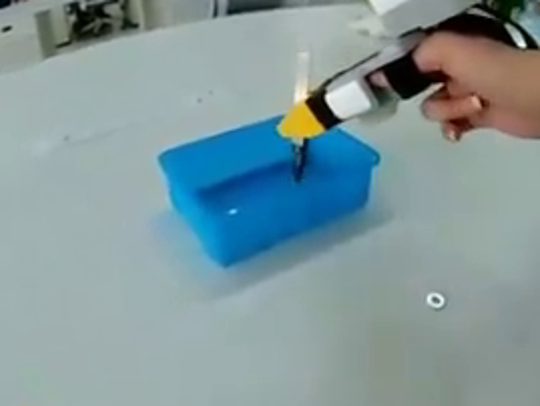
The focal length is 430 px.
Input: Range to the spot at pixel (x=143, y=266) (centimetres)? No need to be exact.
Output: 34
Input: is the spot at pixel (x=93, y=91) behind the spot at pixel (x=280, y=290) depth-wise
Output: yep
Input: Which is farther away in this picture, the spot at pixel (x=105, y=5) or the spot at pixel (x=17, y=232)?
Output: spot at pixel (x=105, y=5)
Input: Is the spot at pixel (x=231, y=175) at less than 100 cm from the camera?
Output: yep
